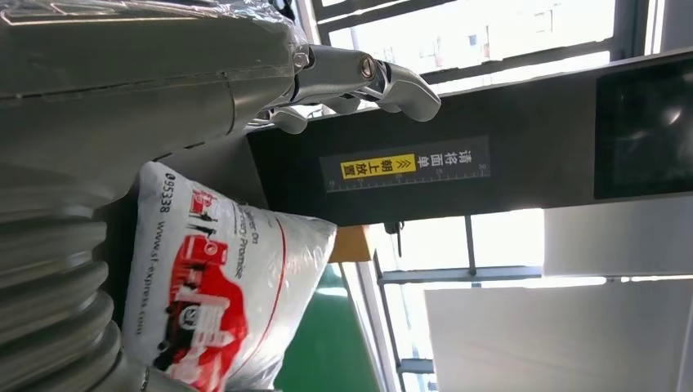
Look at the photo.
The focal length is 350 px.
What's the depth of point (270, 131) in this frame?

In camera coordinates, point (270, 131) has a depth of 0.477 m.

